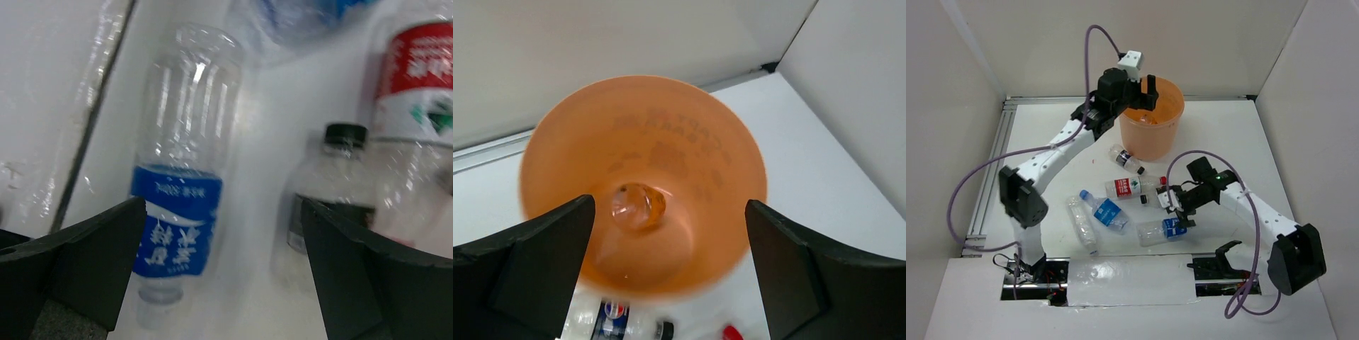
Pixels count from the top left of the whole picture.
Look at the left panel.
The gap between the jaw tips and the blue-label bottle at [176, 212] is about 40 mm.
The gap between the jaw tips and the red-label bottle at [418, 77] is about 176 mm.
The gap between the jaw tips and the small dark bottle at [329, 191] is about 91 mm.
